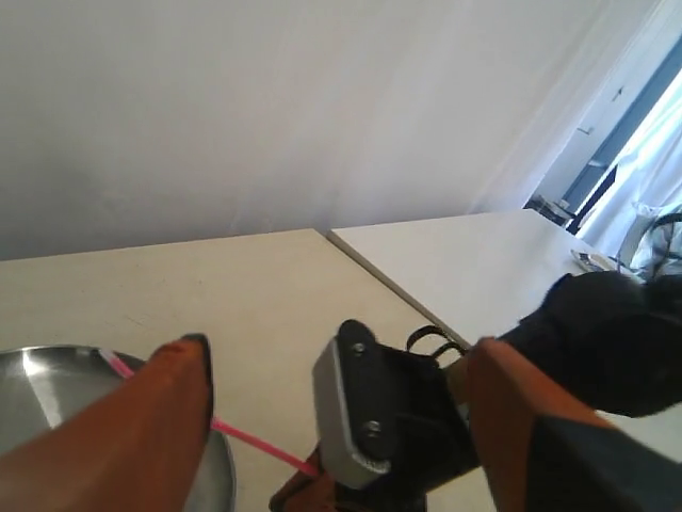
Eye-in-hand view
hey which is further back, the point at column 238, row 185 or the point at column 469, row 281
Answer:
The point at column 469, row 281, by depth.
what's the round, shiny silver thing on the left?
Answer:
it looks like a metal bowl.
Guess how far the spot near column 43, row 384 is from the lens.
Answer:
Estimated at 46.7cm.
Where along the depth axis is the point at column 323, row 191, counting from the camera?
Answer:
110.8cm, roughly.
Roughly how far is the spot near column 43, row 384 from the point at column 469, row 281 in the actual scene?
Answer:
It comes to 83.1cm.
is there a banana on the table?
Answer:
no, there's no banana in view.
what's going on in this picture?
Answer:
a gripper with orange fingers is over a pale tabletop, with a black device, a thin pink stick and a shiny metal bowl nearby, and a plain light wall behind.
